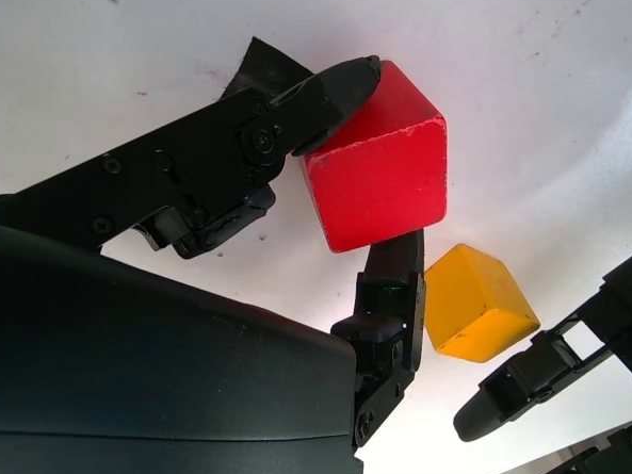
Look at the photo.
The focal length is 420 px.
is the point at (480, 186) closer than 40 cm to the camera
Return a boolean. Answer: true
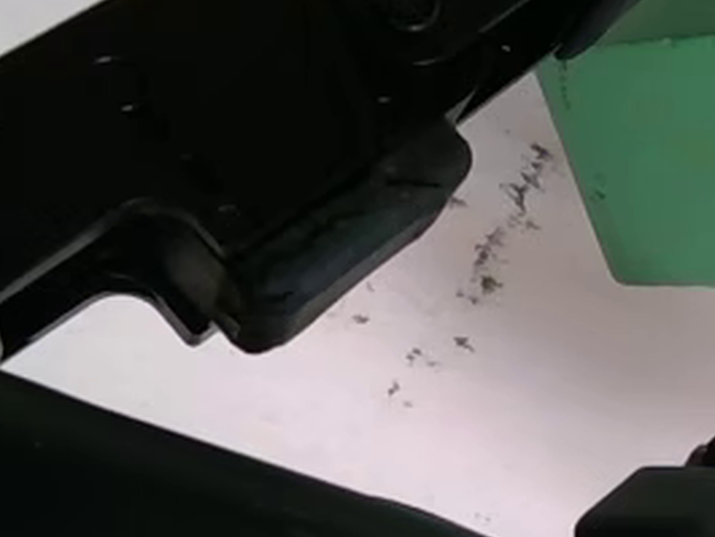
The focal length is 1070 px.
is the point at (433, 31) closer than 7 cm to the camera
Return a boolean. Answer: false
